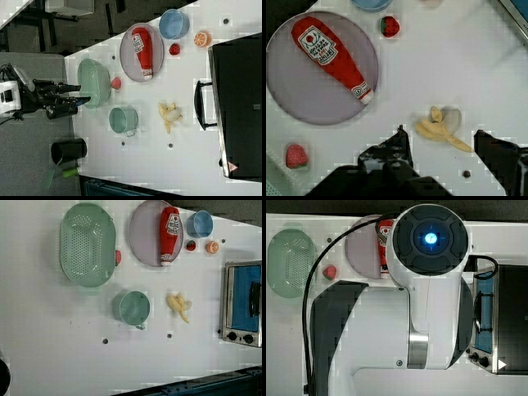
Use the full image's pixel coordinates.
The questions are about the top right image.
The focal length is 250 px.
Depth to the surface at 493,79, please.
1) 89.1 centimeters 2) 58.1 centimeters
2) 58.1 centimeters
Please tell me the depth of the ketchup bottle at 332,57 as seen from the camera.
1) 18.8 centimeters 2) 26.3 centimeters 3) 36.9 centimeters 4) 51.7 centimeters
4) 51.7 centimeters
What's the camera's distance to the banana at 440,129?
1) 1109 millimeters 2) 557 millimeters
2) 557 millimeters
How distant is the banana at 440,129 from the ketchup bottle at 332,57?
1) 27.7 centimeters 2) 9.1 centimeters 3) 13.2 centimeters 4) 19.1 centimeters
1) 27.7 centimeters
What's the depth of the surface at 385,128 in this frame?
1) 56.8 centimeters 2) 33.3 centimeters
1) 56.8 centimeters
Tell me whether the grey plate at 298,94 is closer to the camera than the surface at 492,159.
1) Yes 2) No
2) No
